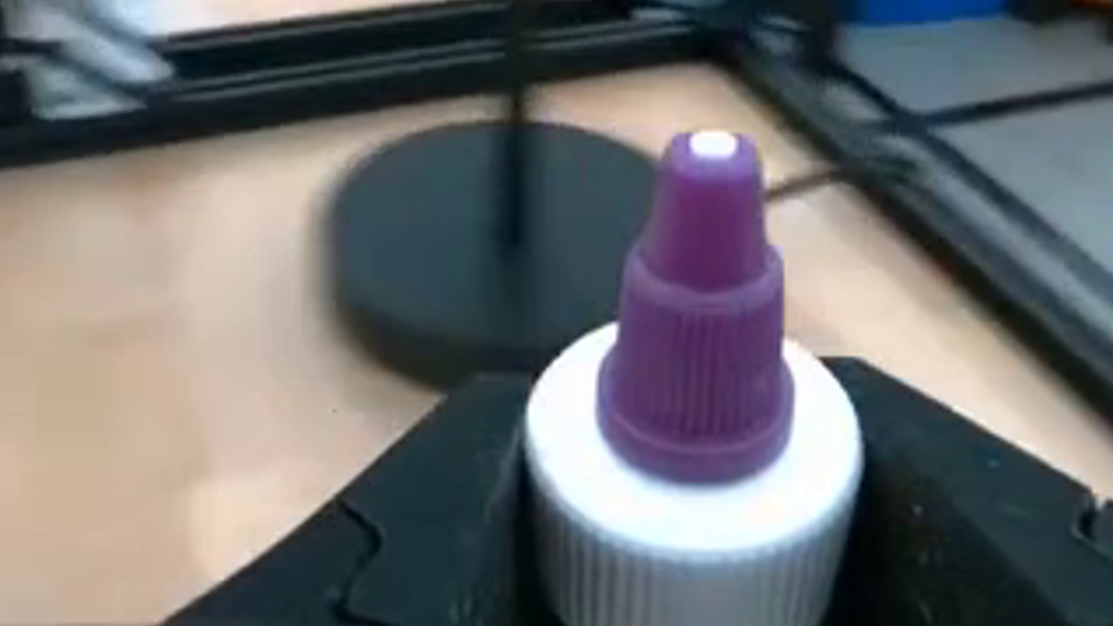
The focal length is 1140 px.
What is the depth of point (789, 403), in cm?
8.6
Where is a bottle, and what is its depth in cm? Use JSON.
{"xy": [687, 431], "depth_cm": 8.1}
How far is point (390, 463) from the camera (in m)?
0.081
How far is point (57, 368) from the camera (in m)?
0.393
